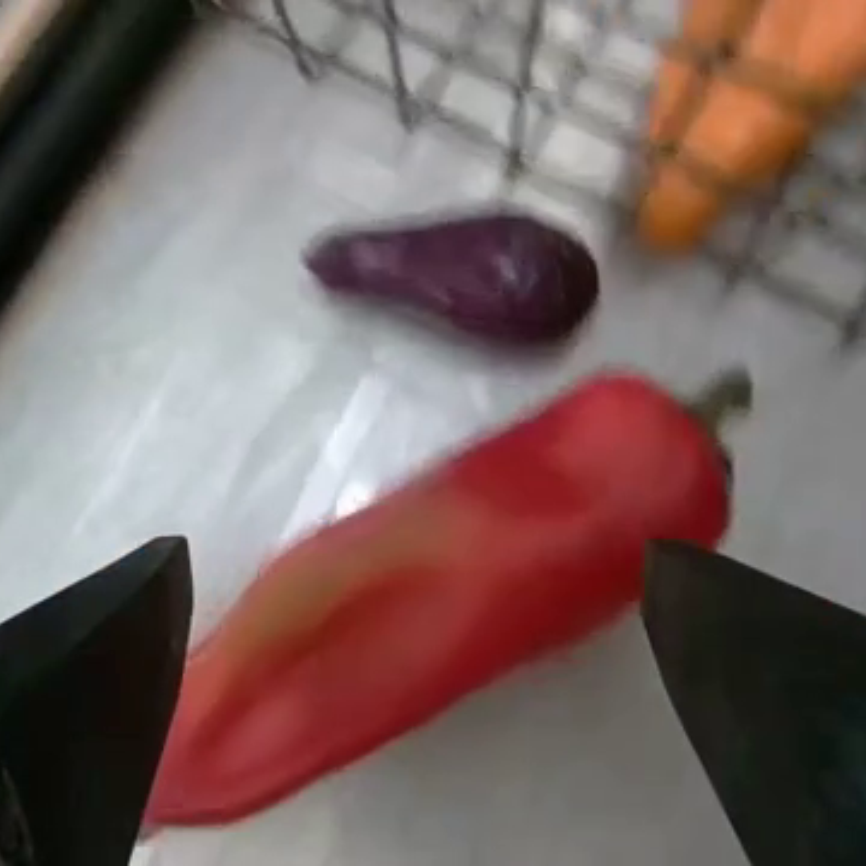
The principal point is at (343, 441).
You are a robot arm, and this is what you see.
Q: Estimate the position of the red pepper with respect to the gripper's fingertips: three numbers x, y, z in mm, camera axes x forward, y left, z up.
A: (8, -10, 0)
Q: Where is the carrot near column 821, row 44 located with respect to the camera? Answer as x, y, z in mm, with axes x forward, y left, z up.
A: (135, -84, 70)
